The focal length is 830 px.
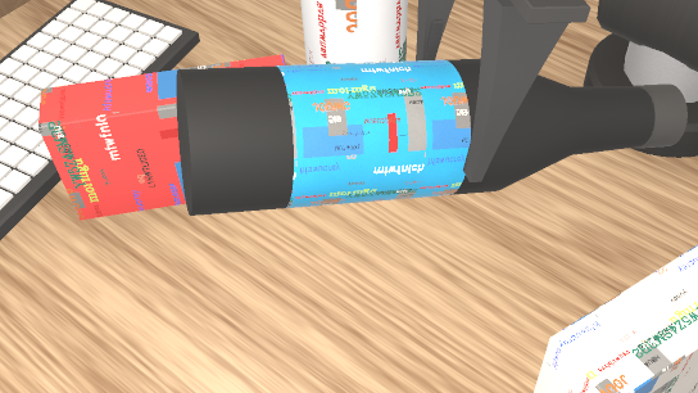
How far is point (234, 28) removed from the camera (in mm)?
747

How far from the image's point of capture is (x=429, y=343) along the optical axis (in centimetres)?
52.9

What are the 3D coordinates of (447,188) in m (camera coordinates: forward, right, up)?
(0.360, 0.042, 0.004)

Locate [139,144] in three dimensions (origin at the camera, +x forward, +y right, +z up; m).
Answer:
(0.561, -0.141, 0.035)

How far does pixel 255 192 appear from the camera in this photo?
332 millimetres

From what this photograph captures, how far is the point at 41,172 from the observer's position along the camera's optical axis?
2.035 ft

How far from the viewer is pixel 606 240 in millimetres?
578

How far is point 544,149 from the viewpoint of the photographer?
1.195ft

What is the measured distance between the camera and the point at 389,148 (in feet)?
1.11

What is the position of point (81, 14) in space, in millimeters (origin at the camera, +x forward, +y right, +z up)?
(742, -237, 160)

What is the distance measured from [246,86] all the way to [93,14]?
18.42 inches

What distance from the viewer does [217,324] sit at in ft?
1.78

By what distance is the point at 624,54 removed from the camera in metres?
0.65
